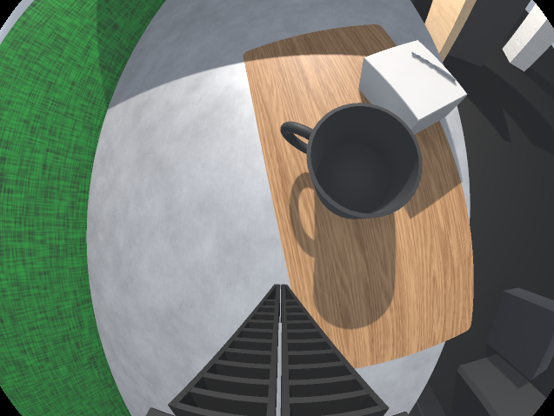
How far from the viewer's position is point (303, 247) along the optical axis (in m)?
0.219

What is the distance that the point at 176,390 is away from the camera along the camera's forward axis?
254mm

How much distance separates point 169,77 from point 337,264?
0.415 m

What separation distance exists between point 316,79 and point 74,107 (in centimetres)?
50.8

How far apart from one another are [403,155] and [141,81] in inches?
19.63

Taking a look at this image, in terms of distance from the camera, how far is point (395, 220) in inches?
7.74

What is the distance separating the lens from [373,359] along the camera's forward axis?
187 mm

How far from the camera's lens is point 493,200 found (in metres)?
0.762

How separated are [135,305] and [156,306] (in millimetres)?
64

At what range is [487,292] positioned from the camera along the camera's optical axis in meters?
0.725

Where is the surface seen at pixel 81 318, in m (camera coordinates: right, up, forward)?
(-0.479, -0.271, 0.283)

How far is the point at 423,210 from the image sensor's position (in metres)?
0.189

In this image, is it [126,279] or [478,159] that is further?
[478,159]

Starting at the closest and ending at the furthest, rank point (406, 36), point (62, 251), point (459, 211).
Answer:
1. point (459, 211)
2. point (406, 36)
3. point (62, 251)

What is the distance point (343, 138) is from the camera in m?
0.199

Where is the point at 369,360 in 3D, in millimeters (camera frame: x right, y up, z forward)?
(115, -190, 188)

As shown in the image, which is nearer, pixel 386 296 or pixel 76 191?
pixel 386 296

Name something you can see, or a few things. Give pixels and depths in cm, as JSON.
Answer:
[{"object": "mug", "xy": [360, 160], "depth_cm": 20.6}, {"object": "box", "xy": [410, 85], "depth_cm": 14.4}]
